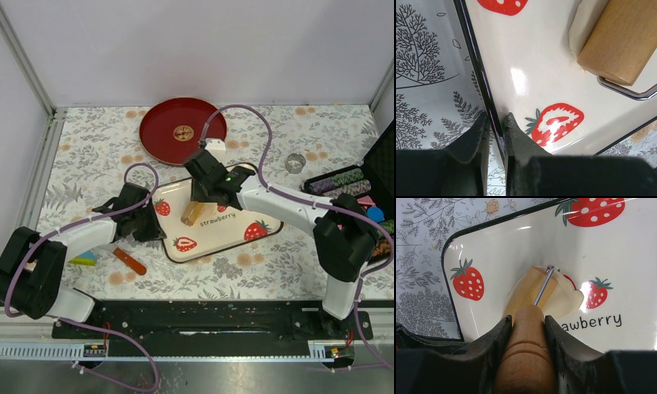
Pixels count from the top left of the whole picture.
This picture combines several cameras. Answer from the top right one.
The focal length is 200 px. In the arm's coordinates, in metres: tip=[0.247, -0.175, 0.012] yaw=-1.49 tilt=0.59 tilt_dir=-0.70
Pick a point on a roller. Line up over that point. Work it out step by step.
Roller: pixel (634, 21)
Going straight down, the gripper lands at: (495, 116)
Offset right in the picture ≈ 0.088 m
Offset up in the picture ≈ 0.066 m
Picture right, in the arm's axes = (cos(yaw), sin(yaw)) = (cos(-1.49), sin(-1.49)) = (0.081, -0.997)
Picture up, in the arm's axes = (-sin(yaw), cos(yaw)) = (0.997, 0.081)
Move = offset right × picture right + offset up × picture up = 0.088 × (0.081, -0.997) + 0.066 × (0.997, 0.081) = (0.073, -0.082) m
New position = tip + move = (0.247, -0.175) + (0.073, -0.082) = (0.320, -0.257) m
Distance to move = √(0.073² + (-0.082)²) = 0.110 m
Lined up before moving (within 0.02 m)? 0.110 ≥ 0.02, so no
